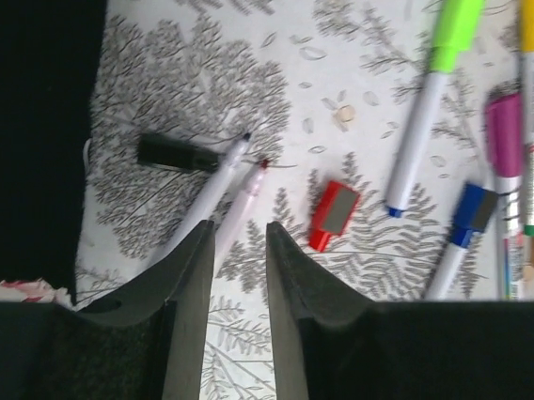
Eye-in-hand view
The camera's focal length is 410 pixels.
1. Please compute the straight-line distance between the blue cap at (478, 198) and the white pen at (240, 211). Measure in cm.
12.4 cm
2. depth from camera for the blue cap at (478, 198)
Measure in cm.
It's roughly 20.6 cm from the lens.
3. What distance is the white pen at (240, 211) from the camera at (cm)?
Depth: 18.6 cm.
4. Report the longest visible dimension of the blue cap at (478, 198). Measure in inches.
1.3 in.
